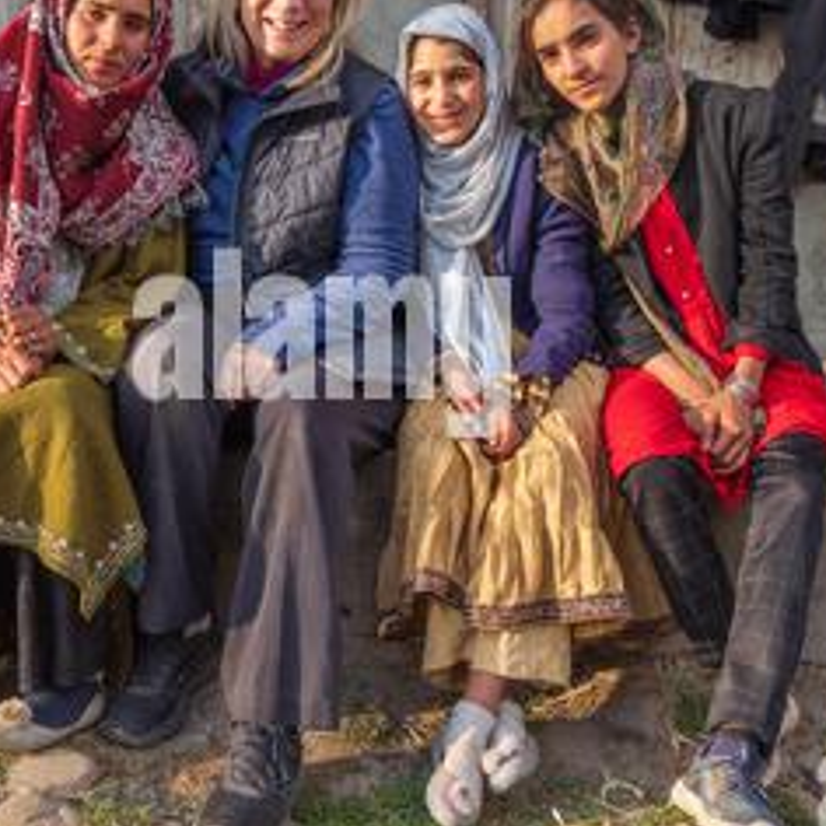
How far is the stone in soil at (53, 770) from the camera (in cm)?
244.7
